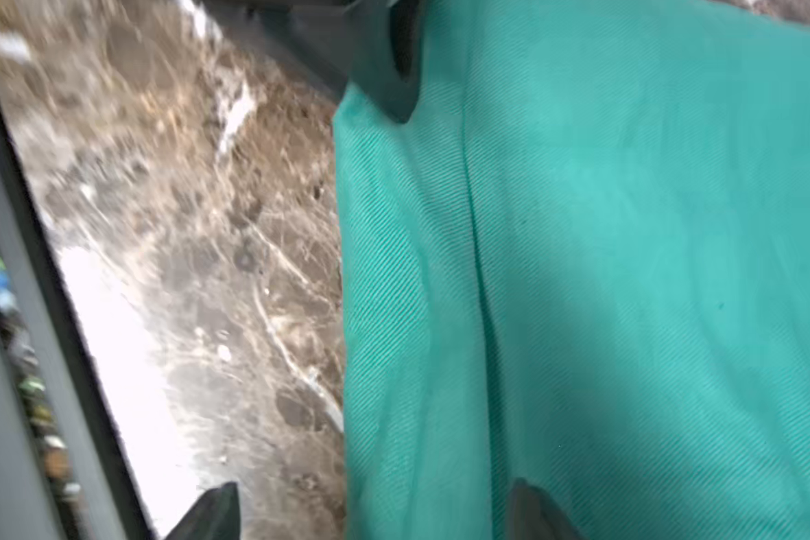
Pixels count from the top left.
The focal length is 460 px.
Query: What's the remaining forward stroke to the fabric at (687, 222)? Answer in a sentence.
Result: Only counting the approach direction, the fabric at (687, 222) is forward of the fingertip plane by 108 mm.
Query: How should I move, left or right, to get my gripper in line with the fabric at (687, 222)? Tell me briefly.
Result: The fabric at (687, 222) is positioned to the gripper's right.
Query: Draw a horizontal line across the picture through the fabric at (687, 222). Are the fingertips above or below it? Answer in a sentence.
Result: The fingertips appear below the fabric at (687, 222) in the picture.
